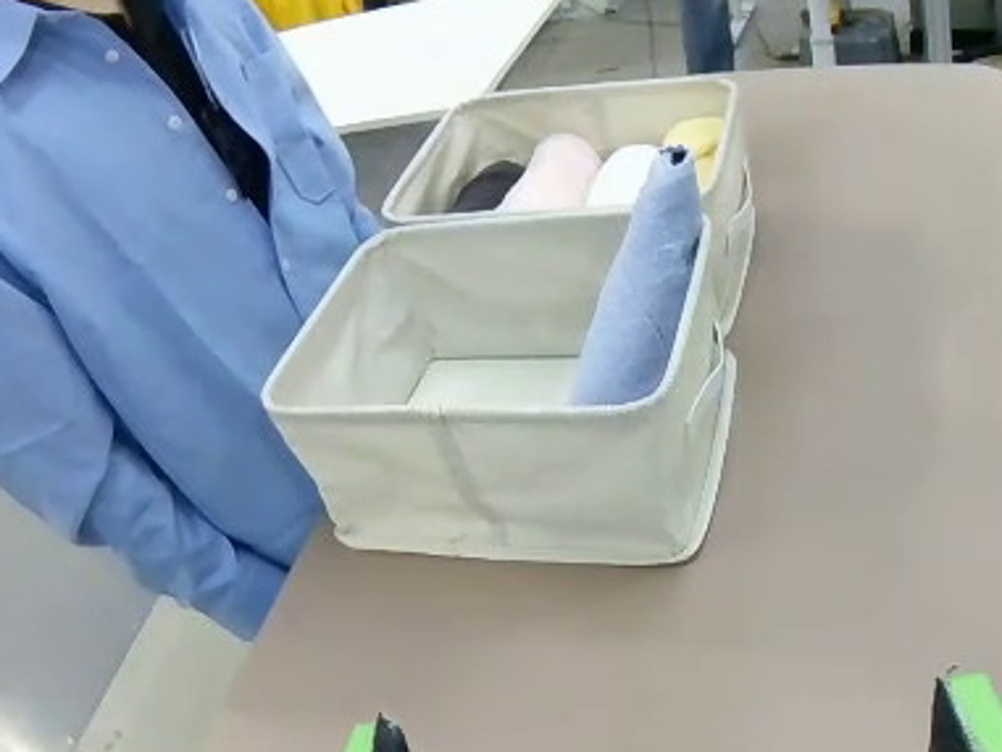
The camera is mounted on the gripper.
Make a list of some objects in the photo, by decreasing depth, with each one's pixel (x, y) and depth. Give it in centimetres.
1. beige fabric storage bin: [474, 135], 91.0 cm
2. black rolled cloth: [485, 190], 89.6 cm
3. pink rolled cloth: [561, 172], 85.3 cm
4. yellow cloth: [700, 135], 84.7 cm
5. beige fabric storage bin: [422, 398], 79.9 cm
6. blue rolled cloth: [627, 348], 62.8 cm

